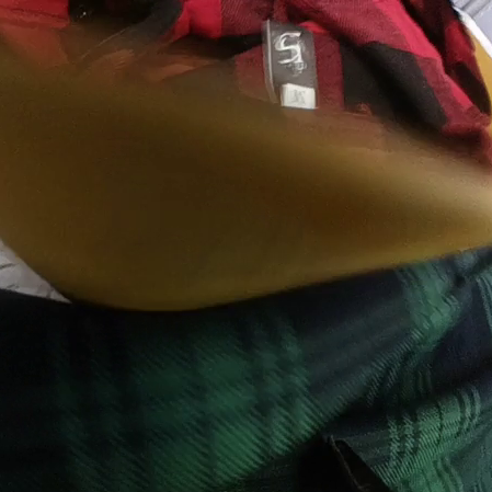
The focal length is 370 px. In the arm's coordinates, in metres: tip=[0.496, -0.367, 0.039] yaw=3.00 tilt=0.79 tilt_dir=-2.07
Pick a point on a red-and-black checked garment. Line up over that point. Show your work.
Red-and-black checked garment: at (381, 56)
Where the gripper would land: (227, 462)
Error right in the image ≈ 0.050 m
Error up in the image ≈ 0.130 m
Image right, in the arm's axes = (cos(yaw), sin(yaw)) = (cos(3.00), sin(3.00)) = (-0.990, 0.141)
Image up, in the arm's axes = (-sin(yaw), cos(yaw)) = (-0.141, -0.990)
Move = error right · image right + error up · image up = 0.050 · (-0.990, 0.141) + 0.130 · (-0.141, -0.990) = (-0.068, -0.122) m
Goal = tip + move = (0.496, -0.367) + (-0.068, -0.122) = (0.428, -0.489) m
Length of the move = √((-0.068)² + (-0.122)²) = 0.140 m
Already lined up (within 0.02 m)? 0.140 ≥ 0.02, so no
